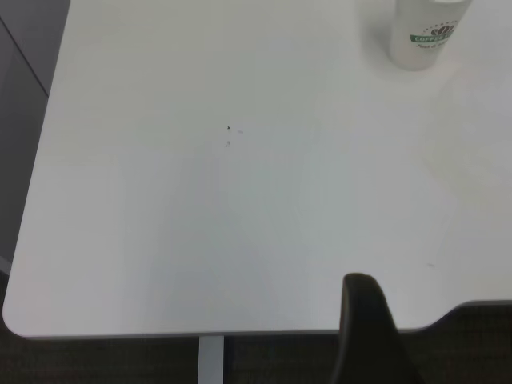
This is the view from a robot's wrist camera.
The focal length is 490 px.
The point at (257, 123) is 0.0 inches above the tabletop.
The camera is 18.5 inches above the tabletop.
